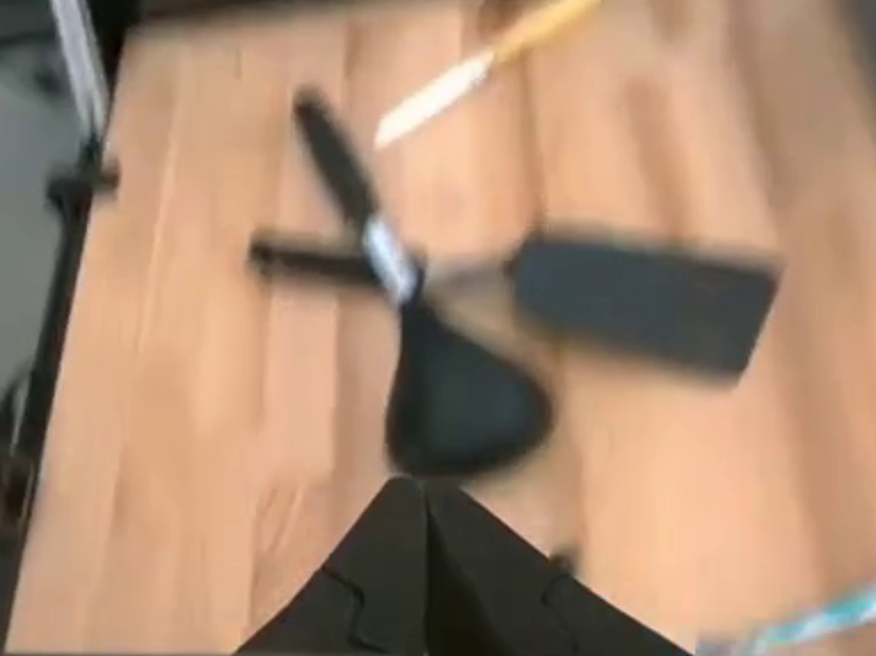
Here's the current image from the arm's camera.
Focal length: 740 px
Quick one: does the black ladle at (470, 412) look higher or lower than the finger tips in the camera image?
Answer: Higher
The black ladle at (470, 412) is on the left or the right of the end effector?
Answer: Right
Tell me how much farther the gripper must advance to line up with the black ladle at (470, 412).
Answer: 27.0 centimeters
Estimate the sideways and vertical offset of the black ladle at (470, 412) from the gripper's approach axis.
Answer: Right by 4.8 centimeters / down by 9.7 centimeters
